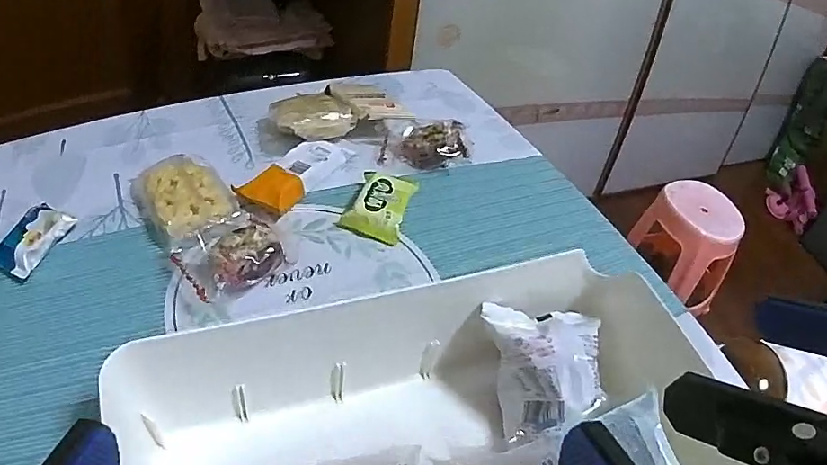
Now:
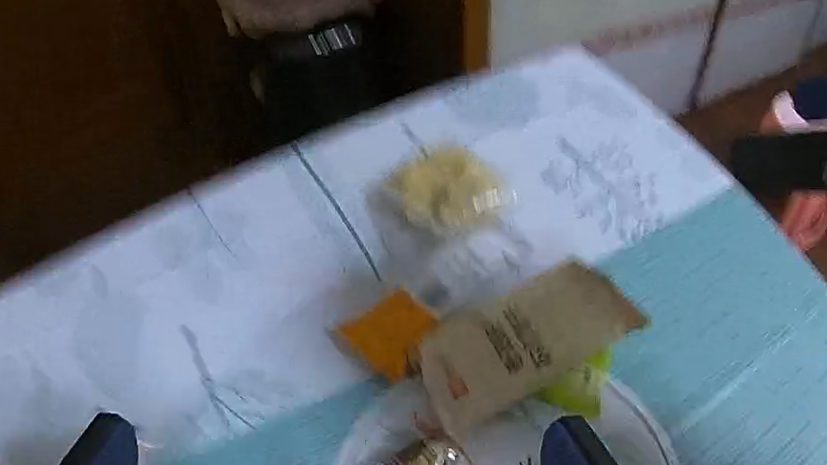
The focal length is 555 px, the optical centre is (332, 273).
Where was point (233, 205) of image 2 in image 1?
[167, 116]
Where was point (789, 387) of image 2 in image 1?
hidden
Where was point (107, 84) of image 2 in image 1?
[85, 82]
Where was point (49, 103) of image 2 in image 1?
[32, 85]
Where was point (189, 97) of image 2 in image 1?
hidden
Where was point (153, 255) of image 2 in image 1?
[104, 135]
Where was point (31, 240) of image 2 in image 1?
out of view
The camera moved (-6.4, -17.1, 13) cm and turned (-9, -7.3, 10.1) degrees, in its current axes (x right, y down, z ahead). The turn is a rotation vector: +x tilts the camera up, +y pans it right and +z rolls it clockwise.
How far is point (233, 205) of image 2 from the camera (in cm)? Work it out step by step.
In image 1: (167, 116)
Lens distortion: too large to triangulate
Depth by eye ≈ 40.5 cm
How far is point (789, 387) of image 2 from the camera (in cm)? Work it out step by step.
In image 1: hidden, so can't triangulate
Depth by eye ≈ 25.5 cm
